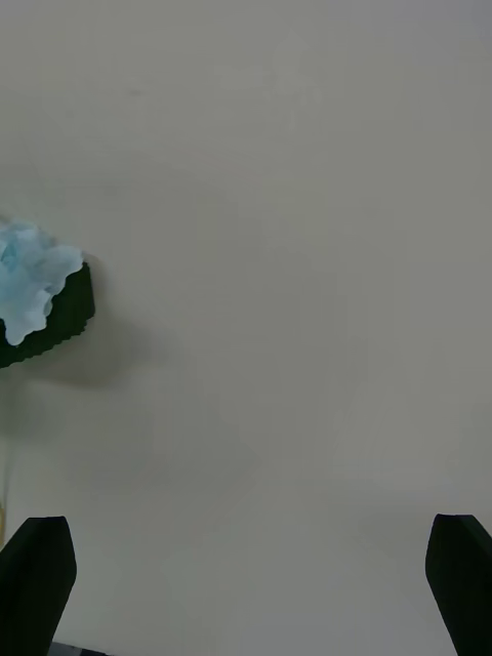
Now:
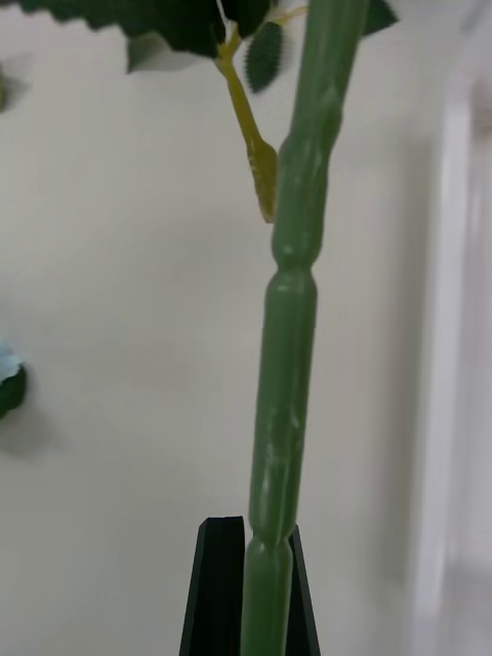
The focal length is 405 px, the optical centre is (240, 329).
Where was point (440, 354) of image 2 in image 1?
out of view
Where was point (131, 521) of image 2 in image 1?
[286, 435]
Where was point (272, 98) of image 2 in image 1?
out of view
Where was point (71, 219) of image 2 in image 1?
[121, 7]
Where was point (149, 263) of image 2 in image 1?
[284, 61]
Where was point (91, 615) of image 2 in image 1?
[235, 553]
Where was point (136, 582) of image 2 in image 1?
[300, 504]
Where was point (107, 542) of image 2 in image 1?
[249, 468]
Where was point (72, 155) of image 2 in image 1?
out of view
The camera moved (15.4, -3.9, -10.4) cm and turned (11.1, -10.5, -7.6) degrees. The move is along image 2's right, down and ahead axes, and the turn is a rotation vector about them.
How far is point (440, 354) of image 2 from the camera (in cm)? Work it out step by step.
In image 1: out of view, so can't triangulate
Estimated depth ≈ 23.7 cm
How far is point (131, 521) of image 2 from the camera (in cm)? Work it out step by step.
In image 1: (286, 435)
Lens distortion: small
With the camera's turn undone = (286, 435) rotated by (-11.1, 10.5, 7.6) degrees = (348, 542)
Disparity in x = 348 - 131 = 217 px
Pixels from centre = 348 - 240 = 108 px
Depth = (focal length × move right - pixels from centre × move ahead) / disparity = (405 × 15.4 - 108 × (-10.4)) / 217 = (6237 - (-1123.2)) / 217 = 7360.2 / 217 = 33.9 cm
